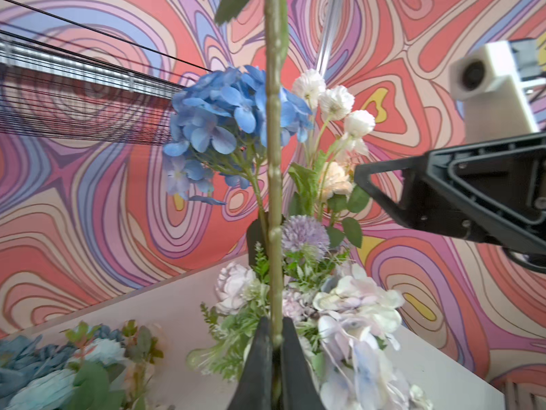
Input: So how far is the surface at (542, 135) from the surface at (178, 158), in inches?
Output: 10.4 inches.
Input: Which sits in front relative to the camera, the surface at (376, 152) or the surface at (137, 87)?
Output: The surface at (137, 87).
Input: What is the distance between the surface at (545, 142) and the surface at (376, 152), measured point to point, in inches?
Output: 24.2 inches.
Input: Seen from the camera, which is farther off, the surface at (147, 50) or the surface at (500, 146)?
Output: The surface at (147, 50).
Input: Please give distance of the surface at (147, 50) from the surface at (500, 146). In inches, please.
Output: 22.4 inches.
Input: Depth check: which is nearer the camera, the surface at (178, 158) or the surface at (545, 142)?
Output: The surface at (545, 142).
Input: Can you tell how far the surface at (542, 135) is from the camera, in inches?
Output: 5.0 inches.
